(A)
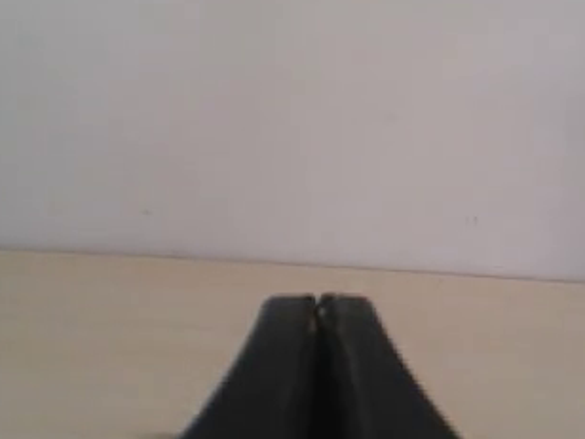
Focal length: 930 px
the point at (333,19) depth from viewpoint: 63.9 cm
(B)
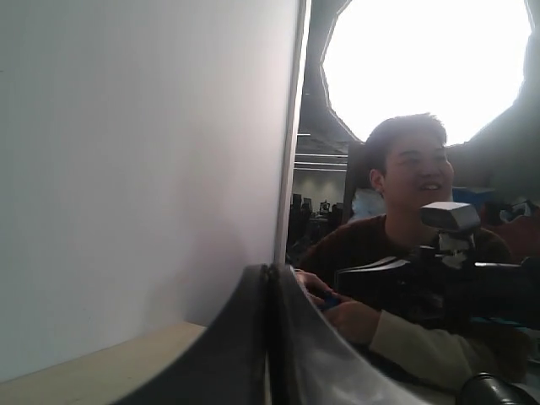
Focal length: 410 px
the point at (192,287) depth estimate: 118.3 cm
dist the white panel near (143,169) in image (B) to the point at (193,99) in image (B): 25.4 cm
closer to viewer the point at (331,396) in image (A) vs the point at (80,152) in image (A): the point at (331,396) in image (A)
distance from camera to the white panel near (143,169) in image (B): 97.8 cm
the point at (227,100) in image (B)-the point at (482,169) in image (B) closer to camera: the point at (227,100) in image (B)
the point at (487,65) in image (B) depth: 151.0 cm
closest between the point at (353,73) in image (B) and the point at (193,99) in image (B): the point at (193,99) in image (B)
